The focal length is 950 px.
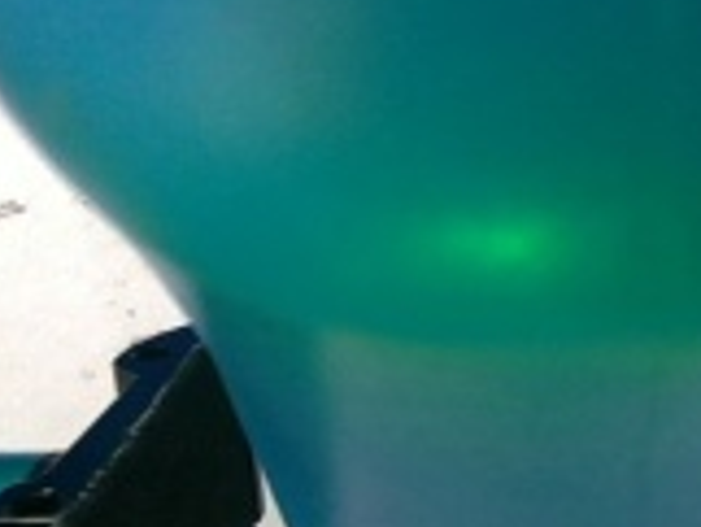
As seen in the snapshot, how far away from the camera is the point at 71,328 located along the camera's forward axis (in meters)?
0.23

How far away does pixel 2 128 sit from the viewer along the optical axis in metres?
0.29

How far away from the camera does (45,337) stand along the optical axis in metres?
0.23

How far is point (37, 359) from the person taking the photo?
0.757ft

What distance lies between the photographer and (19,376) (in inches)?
8.99

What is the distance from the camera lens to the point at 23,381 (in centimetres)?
22.7
